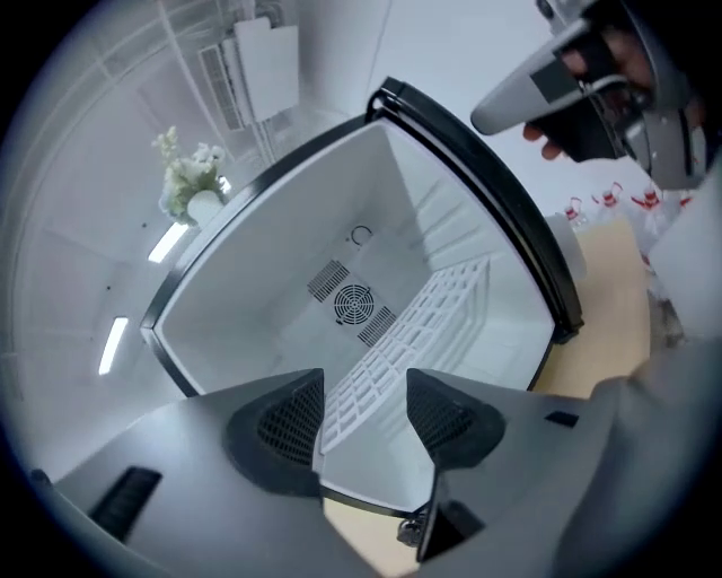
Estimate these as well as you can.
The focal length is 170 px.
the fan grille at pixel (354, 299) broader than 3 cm yes
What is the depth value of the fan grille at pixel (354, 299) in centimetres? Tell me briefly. Close to 34.6 cm.
